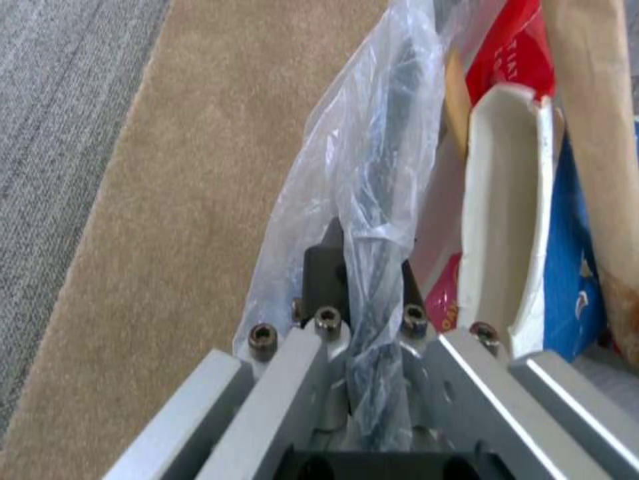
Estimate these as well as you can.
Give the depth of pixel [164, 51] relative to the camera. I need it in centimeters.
54.5 centimeters
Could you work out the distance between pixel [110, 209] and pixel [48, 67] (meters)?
0.230 meters
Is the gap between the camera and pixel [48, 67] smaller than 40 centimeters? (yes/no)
no
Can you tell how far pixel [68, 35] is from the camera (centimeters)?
52.4 centimeters
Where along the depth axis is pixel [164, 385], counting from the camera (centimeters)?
37.3 centimeters
